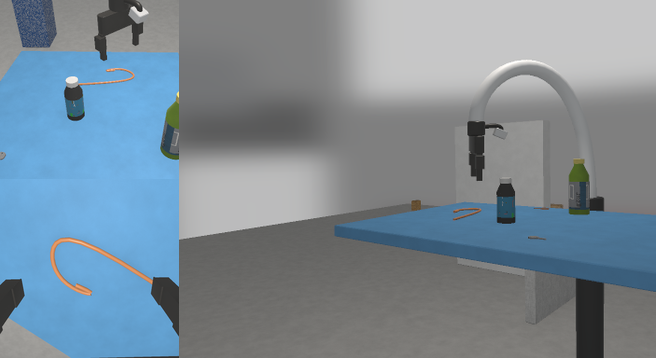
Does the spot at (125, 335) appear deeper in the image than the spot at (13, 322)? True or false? false
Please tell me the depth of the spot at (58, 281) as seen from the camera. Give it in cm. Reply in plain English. 25.4 cm from the camera.
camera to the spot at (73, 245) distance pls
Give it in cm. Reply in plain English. Somewhere near 23.0 cm.
